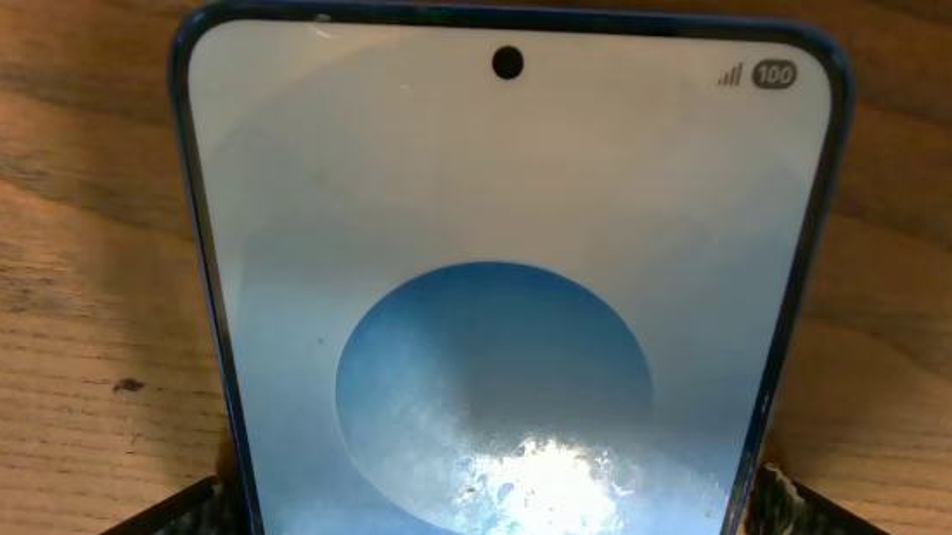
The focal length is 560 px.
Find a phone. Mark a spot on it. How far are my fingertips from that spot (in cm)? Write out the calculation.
Where the fingertips would meet: pixel (495, 511), depth: about 9.5 cm
Phone: pixel (509, 189), depth: about 6.6 cm
Ahead = object depth - fingertip depth = 6.6 - 9.5 = -2.9 cm
Right of the fingertips: about 0.2 cm
Down from the fingertips: about -4.8 cm
Total distance = sqrt(ahead^2 + right^2 + down^2) = sqrt((-2.9)^2 + 0.2^2 + (-4.8)^2) = 5.6 cm
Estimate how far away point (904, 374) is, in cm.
8.4
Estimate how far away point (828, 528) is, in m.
0.076
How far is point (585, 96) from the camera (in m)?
0.061
